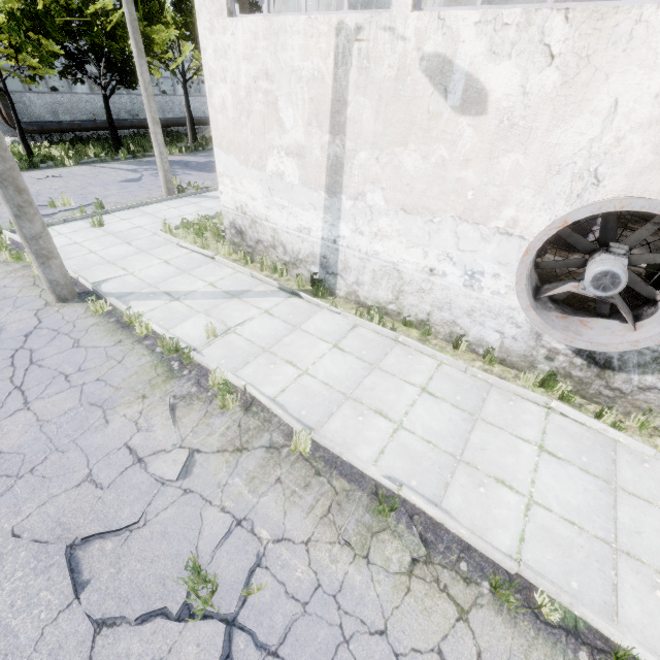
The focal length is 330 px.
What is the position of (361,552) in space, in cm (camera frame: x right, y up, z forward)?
(37, -265, 393)

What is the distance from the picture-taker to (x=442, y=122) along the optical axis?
17.9 feet

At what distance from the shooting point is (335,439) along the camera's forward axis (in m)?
5.15

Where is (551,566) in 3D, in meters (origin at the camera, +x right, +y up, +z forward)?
(2.64, -2.82, 3.94)

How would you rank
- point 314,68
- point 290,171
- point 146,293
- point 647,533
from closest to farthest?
point 647,533
point 314,68
point 290,171
point 146,293

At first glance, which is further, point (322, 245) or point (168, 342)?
point (322, 245)

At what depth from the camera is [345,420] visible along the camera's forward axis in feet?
17.9

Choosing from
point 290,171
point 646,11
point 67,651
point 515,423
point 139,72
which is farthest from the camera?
point 139,72

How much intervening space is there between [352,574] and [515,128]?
643 centimetres

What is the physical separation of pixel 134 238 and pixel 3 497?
28.2 ft

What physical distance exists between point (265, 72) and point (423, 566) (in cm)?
899

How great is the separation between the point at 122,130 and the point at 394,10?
29210 millimetres

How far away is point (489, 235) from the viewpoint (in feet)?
19.1

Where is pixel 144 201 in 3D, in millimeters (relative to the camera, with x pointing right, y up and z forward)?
(-7472, 5182, 13320)

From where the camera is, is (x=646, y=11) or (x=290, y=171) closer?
(x=646, y=11)

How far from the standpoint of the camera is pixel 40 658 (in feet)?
10.00

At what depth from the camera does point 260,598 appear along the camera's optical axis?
3492 mm

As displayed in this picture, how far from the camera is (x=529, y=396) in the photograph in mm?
6055

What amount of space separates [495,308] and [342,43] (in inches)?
216

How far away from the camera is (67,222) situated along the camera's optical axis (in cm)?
1147

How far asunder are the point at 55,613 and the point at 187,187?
16.2 meters

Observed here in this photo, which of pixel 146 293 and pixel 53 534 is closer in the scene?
pixel 53 534

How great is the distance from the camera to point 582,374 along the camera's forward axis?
600cm
